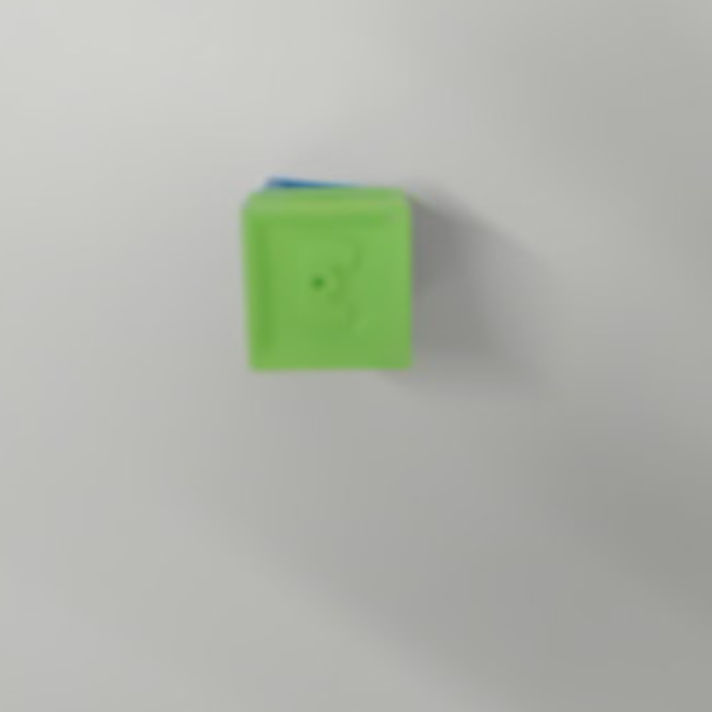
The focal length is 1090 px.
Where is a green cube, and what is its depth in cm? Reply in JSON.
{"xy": [329, 253], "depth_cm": 35.4}
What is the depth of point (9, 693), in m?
0.509
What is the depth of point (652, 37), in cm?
43.2
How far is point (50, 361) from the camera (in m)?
0.467
